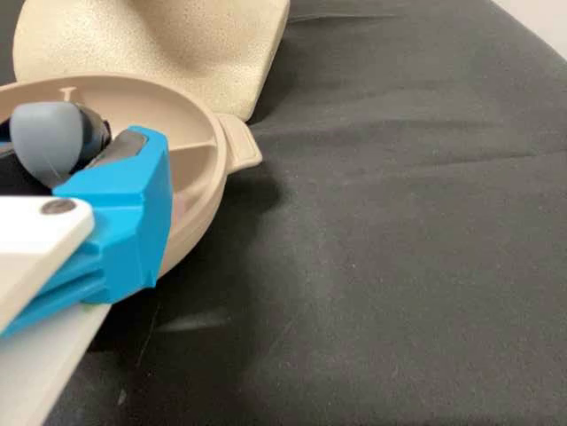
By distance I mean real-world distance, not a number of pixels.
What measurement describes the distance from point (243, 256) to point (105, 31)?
0.642 ft

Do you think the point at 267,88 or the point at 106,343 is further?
the point at 267,88

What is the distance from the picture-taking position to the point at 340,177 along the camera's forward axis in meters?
0.251

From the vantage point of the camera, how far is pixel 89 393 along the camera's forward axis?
16.4 centimetres

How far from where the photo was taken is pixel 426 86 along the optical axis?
32.6 cm

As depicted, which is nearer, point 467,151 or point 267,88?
point 467,151

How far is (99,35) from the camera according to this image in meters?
0.275

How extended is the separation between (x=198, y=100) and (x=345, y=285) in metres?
0.136

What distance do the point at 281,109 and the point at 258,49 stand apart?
1.85 inches

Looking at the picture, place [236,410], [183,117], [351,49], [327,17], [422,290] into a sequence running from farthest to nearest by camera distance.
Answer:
[327,17], [351,49], [183,117], [422,290], [236,410]

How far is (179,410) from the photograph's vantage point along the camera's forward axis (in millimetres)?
159

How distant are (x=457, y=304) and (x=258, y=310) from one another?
0.099m

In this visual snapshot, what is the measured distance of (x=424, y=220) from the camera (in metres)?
0.226

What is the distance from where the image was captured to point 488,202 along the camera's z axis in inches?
9.26

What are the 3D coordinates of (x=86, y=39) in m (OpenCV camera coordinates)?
(-0.145, -0.121, 0.277)

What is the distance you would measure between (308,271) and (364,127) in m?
0.134

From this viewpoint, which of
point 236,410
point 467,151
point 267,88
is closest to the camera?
point 236,410

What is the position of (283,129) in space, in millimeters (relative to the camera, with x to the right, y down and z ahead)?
(-5, -59, 285)

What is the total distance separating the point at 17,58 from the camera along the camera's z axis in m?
0.284

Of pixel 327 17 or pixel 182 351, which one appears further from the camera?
pixel 327 17

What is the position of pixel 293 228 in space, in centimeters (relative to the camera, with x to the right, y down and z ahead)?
(0.3, 1.2, 22.3)

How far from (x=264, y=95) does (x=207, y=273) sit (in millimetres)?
173

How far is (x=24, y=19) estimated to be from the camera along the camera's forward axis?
0.944 ft
